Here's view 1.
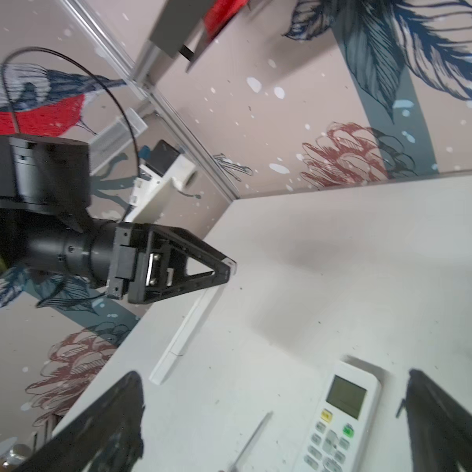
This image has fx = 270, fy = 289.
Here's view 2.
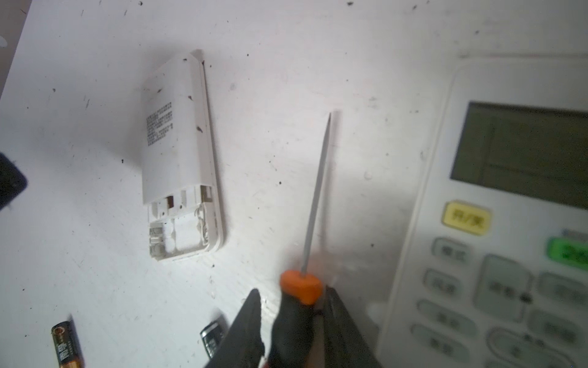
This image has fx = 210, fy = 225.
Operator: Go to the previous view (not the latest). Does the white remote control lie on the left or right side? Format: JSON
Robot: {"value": "right"}
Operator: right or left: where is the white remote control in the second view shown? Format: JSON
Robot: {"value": "left"}
